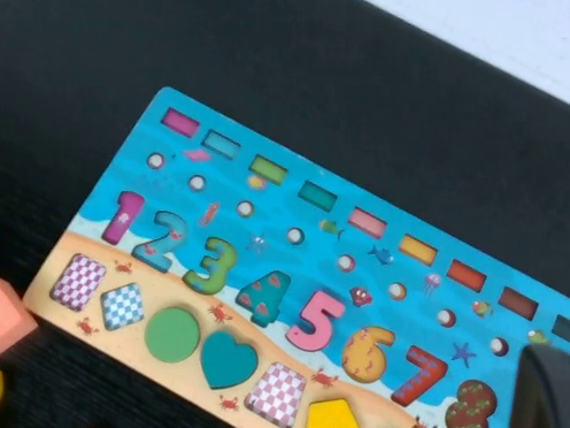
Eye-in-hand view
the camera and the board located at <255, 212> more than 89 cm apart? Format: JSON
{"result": false}
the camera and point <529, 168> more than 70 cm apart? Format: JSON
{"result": false}
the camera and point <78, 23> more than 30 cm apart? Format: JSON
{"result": true}
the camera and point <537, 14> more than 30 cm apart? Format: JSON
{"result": true}
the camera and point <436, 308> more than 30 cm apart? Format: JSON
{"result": true}
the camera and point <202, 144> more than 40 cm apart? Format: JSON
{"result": true}
